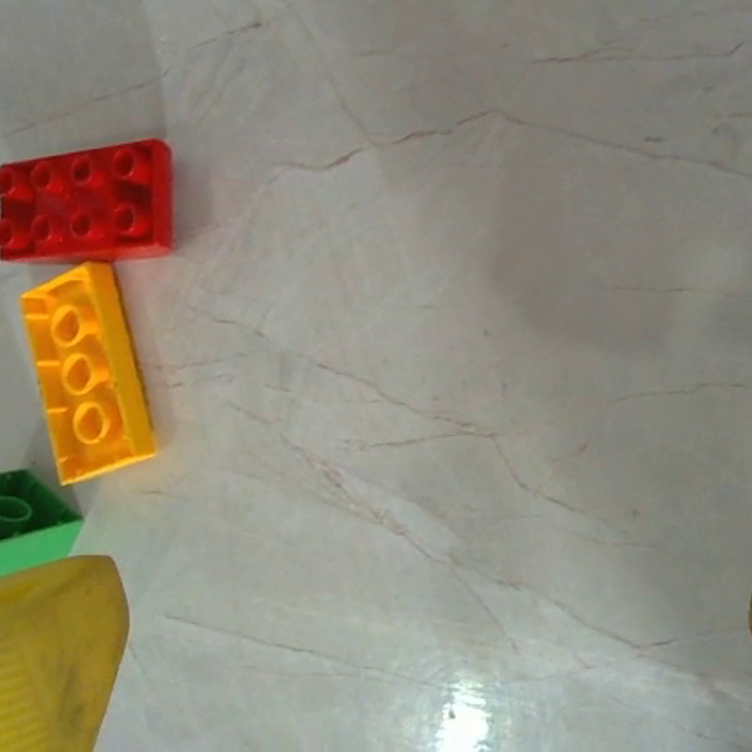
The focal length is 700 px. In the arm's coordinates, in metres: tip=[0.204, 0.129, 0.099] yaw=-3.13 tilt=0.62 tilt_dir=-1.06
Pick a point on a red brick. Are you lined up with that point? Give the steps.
Red brick: pixel (84, 199)
Spot straight below the gripper: (552, 491)
Gap right in the picture ≈ -0.136 m
Gap up in the picture ≈ 0.085 m
Picture right, in the arm's axes = (cos(yaw), sin(yaw)) = (cos(-3.13), sin(-3.13)) = (-1.000, -0.012)
Picture up, in the arm's axes = (-sin(yaw), cos(yaw)) = (0.012, -1.000)
Move = gap right * picture right + gap up * picture up = -0.136 * (-1.000, -0.012) + 0.085 * (0.012, -1.000) = (0.137, -0.083) m
Goal = tip + move = (0.204, 0.129) + (0.137, -0.083) = (0.341, 0.046) m
Distance to move = sqrt(0.137^2 + (-0.083)^2) = 0.160 m
Lined up (within 0.02 m)? 0.160 >= 0.02, so no
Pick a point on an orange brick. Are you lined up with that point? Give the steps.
Orange brick: pixel (87, 371)
Spot straight below the gripper: (552, 491)
Gap right in the picture ≈ -0.149 m
Gap up in the picture ≈ 0.033 m
Picture right, in the arm's axes = (cos(yaw), sin(yaw)) = (cos(-3.13), sin(-3.13)) = (-1.000, -0.012)
Picture up, in the arm's axes = (-sin(yaw), cos(yaw)) = (0.012, -1.000)
Move = gap right * picture right + gap up * picture up = -0.149 * (-1.000, -0.012) + 0.033 * (0.012, -1.000) = (0.149, -0.031) m
Goal = tip + move = (0.204, 0.129) + (0.149, -0.031) = (0.353, 0.098) m
Distance to move = sqrt(0.149^2 + (-0.031)^2) = 0.152 m
Lined up (within 0.02 m)? 0.152 >= 0.02, so no
